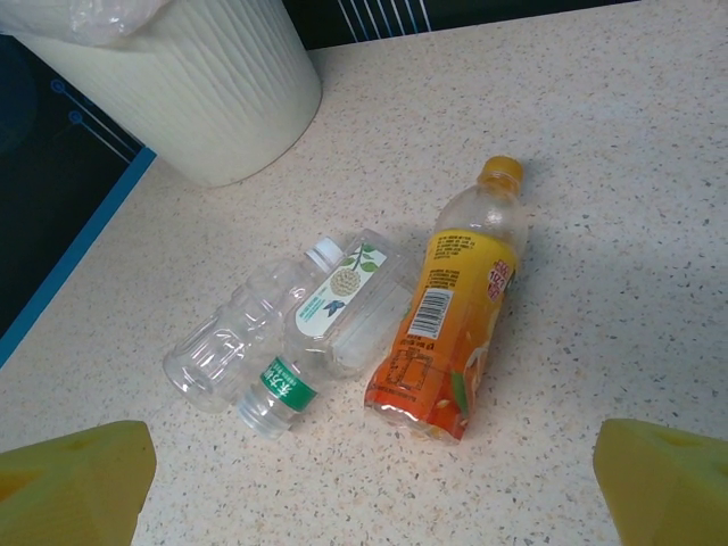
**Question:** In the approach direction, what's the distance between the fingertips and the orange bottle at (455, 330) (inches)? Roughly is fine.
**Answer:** Something like 6 inches.

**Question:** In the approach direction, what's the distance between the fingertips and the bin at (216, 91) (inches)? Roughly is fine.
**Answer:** Something like 16 inches.

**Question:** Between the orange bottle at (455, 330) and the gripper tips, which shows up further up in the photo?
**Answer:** In the photo, the orange bottle at (455, 330) appears further up.

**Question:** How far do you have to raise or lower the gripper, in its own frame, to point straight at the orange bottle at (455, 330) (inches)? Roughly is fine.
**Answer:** It's 3 inches down in the gripper's frame.

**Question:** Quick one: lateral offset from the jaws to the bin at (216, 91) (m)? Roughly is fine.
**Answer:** 0.15 meters left.

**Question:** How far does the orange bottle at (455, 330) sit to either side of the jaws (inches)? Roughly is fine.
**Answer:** 2 inches right or so.

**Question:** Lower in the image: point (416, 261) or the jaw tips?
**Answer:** The jaw tips are lower in the image.

